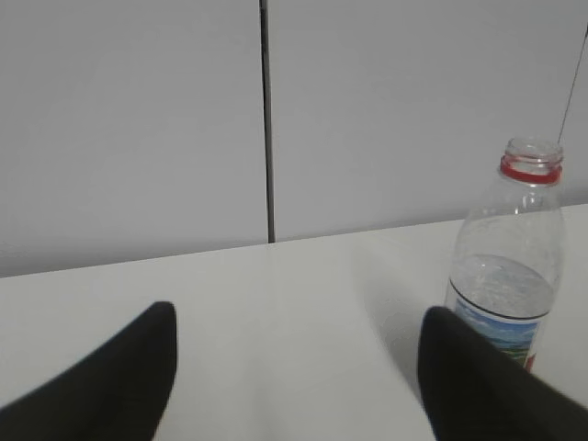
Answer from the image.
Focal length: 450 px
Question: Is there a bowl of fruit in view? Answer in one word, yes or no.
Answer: No

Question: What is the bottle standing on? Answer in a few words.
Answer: On the white table

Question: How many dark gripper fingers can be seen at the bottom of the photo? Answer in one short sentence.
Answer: There are two dark gripper fingers.

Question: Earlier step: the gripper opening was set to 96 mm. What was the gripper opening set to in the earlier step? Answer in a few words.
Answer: 96 mm

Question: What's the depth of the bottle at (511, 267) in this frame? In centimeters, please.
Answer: Approximately 26.6 cm.

